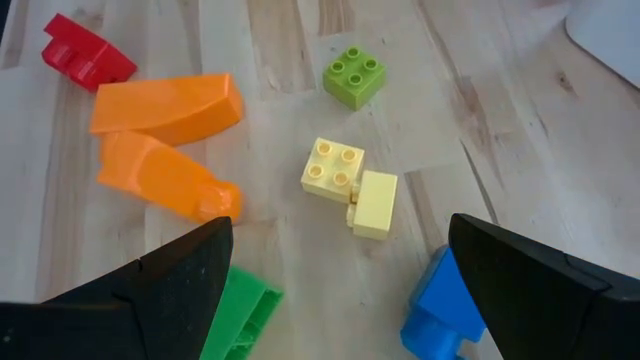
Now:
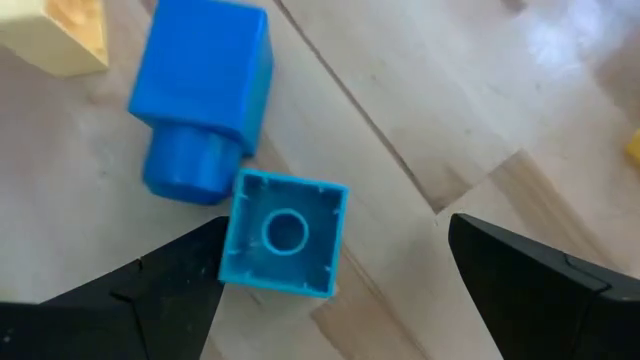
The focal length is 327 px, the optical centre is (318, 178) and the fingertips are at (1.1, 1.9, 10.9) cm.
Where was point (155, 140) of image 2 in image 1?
[415, 323]
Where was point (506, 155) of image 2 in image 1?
out of view
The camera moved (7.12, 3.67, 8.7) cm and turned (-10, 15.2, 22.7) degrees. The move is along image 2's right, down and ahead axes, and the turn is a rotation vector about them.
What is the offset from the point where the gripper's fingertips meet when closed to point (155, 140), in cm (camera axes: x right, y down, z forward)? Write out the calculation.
Match in image 1: (415, 323)
Lens distortion: small
Without the rotation = (415, 323) rotated by (10, -15.2, -22.7) degrees = (357, 227)
Disparity in x = 357 − 155 = 202 px
Pixels from centre = 357 − 318 = 39 px
Depth = (focal length × move right − pixels from centre × move ahead) / disparity = (327 × 7.12 − 39 × 8.7) / 202 = (2328.24 − 339.3) / 202 = 1988.94 / 202 = 9.8 cm
Right of the camera = (x − centre x) × depth / focal length = (155 − 318) × 9.8 / 327 = -4.9 cm
Down from the camera = (y − centre y) × depth / focal length = (140 − 178) × 9.8 / 327 = -1.1 cm
From the fingertips = (right, down, depth) − fingertips = (-4.9, -1.1, 9.8) − (1.1, 1.9, 10.9) = (-6.0, -3.0, -1.1) cm
Between the fingers? no
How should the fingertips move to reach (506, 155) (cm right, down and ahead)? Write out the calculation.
Match in image 1: out of view, so can't triangulate
Estimated depth ≈ 12.3 cm
Right of the camera = (x − centre x) × depth / focal length = (506 − 318) × 12.3 / 327 = 7.1 cm
Down from the camera = (y − centre y) × depth / focal length = (155 − 178) × 12.3 / 327 = -0.9 cm
From the fingertips = (right, down, depth) − fingertips = (7.1, -0.9, 12.3) − (1.1, 1.9, 10.9) = (6.0, -2.8, 1.4) cm
Between the fingers? no
